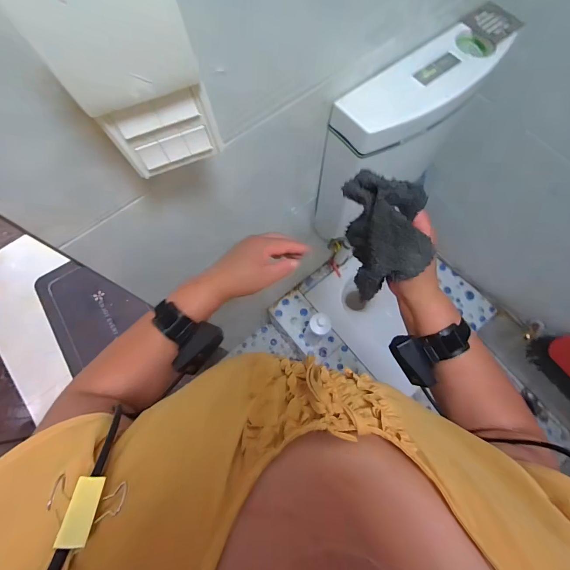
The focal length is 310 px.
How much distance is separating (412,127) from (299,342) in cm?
93.1

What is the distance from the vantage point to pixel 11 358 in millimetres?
1501

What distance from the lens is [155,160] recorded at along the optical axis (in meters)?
0.289

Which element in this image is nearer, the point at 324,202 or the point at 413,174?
the point at 413,174

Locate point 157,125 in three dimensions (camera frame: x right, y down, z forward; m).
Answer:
(-0.106, -0.132, 0.254)

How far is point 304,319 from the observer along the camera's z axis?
4.256 feet

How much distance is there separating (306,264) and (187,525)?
120.1 cm

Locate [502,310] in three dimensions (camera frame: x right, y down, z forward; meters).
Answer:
(0.935, 0.108, 1.323)

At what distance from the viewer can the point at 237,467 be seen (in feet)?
0.673

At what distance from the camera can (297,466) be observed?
0.218 m

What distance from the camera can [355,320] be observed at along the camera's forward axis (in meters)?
1.397

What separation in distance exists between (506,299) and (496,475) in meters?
1.274

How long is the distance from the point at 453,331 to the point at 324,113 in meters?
0.416

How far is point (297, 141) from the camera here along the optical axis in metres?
0.562

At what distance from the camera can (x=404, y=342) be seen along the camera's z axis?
39.7cm

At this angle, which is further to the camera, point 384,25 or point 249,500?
point 384,25

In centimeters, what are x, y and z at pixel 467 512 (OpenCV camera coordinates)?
(12.8, 15.9, 21.5)

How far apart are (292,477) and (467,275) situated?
1.474 meters

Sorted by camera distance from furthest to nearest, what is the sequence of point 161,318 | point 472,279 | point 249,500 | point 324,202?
point 472,279
point 324,202
point 161,318
point 249,500

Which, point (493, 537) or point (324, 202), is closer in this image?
point (493, 537)

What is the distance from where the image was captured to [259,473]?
0.203m

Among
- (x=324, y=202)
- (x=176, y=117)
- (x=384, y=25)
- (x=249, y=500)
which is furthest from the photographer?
(x=324, y=202)

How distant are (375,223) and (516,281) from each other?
1.170 m
